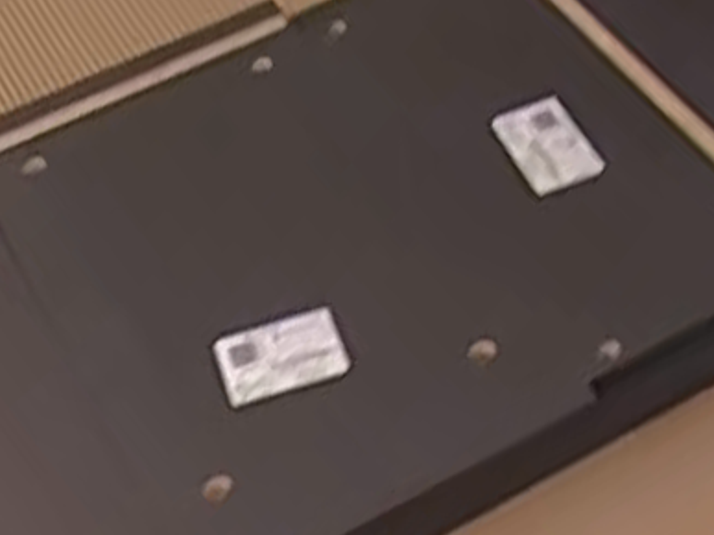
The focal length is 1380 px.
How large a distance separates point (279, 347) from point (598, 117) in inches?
8.87

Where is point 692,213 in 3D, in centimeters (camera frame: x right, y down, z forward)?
(17.7, -2.9, 73.4)

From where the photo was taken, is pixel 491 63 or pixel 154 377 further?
pixel 491 63

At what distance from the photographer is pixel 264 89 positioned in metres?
0.809

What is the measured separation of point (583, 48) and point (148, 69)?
0.256m

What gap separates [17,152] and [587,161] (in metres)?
0.320

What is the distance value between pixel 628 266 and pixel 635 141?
0.229 ft

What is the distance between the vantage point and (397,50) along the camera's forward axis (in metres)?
0.779

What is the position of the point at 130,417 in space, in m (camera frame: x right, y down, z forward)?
(-0.112, 0.074, 0.678)

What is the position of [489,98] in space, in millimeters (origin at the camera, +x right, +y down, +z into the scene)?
(75, -96, 787)

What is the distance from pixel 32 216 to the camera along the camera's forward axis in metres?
0.753

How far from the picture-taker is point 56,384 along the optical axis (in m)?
0.683

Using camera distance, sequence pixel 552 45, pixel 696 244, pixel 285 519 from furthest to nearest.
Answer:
pixel 552 45, pixel 696 244, pixel 285 519

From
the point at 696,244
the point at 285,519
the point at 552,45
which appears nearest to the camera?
the point at 285,519

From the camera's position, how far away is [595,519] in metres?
0.874

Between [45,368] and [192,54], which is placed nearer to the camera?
[45,368]

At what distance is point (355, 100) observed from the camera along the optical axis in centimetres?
79.0

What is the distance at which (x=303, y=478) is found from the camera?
2.189 ft

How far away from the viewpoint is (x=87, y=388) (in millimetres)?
684

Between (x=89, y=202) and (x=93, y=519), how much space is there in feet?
0.621

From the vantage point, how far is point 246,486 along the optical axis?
663 mm

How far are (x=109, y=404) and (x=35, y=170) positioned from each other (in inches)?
6.50
